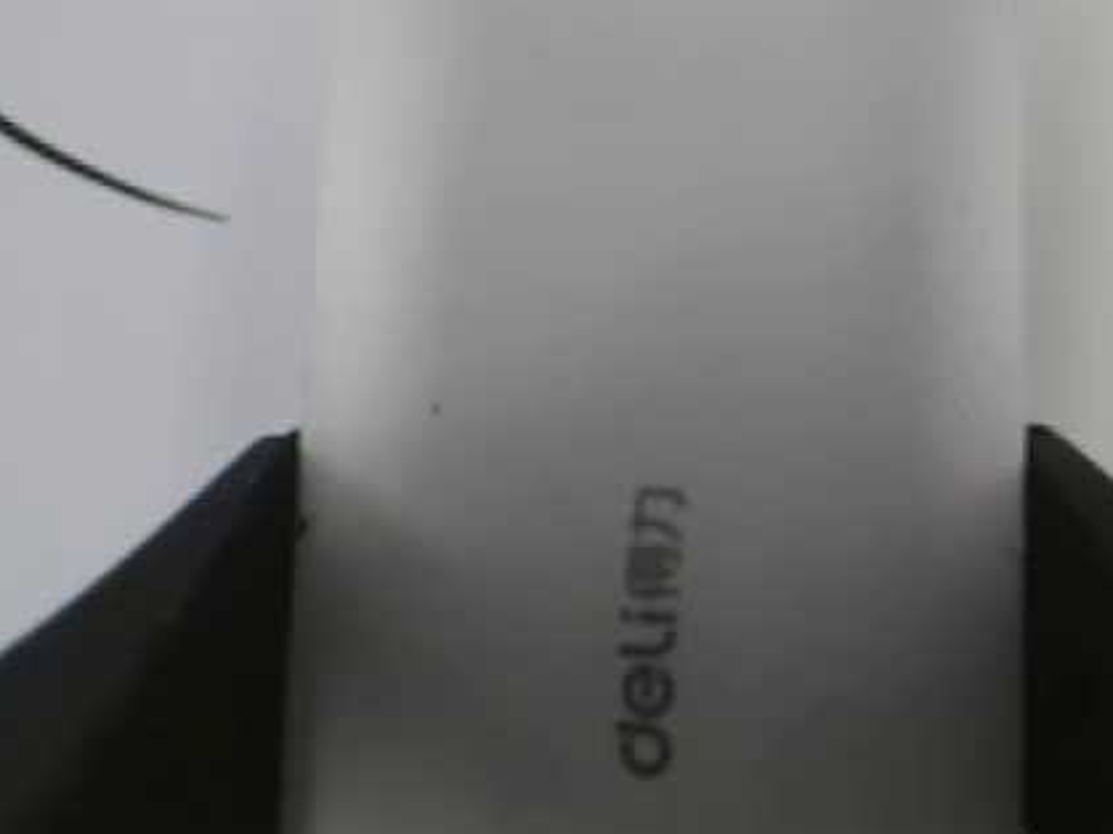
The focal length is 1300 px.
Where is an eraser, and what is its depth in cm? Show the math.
Pixel: (657, 187)
Opposite edges: (316, 399), (1017, 406)
Span in pixels = √((1017 - 316)² + (406 - 399)²) = 701 px
True span ≈ 5.8 cm
Distance from the camera = focal length · true span / span in pixels = 1300 · 5.8 / 701 = 10.8 cm
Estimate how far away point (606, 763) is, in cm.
10.2
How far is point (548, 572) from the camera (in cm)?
10.3
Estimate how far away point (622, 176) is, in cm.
10.7
